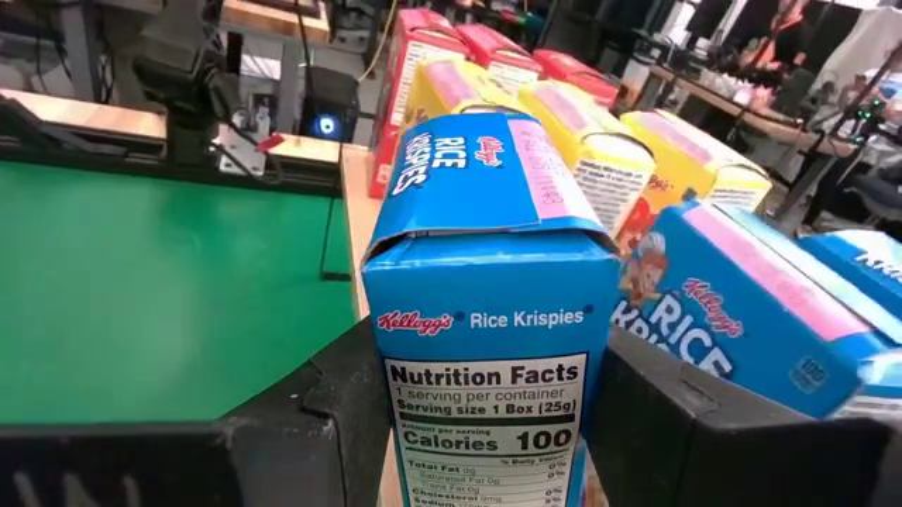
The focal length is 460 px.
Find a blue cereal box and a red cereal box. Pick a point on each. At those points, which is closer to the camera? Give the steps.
Blue cereal box: pixel (493, 265), depth ≈ 7.2 cm
Red cereal box: pixel (565, 69), depth ≈ 32.0 cm
Depths: 7.2 < 32.0
Closer to the camera: blue cereal box
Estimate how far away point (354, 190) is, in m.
0.345
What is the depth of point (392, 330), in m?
0.079
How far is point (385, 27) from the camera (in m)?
4.217
